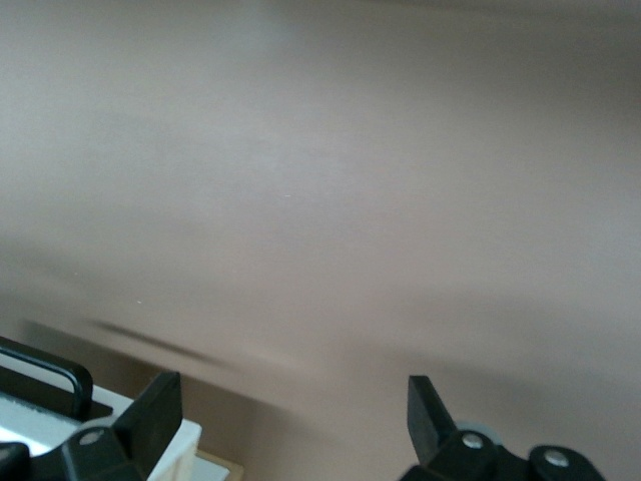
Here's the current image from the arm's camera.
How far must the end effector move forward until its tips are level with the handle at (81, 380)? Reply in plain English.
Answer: About 11.9 centimeters.
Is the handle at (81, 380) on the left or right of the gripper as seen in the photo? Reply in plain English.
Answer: Pretty sure it's left.
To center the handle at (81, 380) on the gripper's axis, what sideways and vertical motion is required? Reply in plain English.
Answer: You'd move 16.9 centimeters to the left and 5.8 centimeters down.
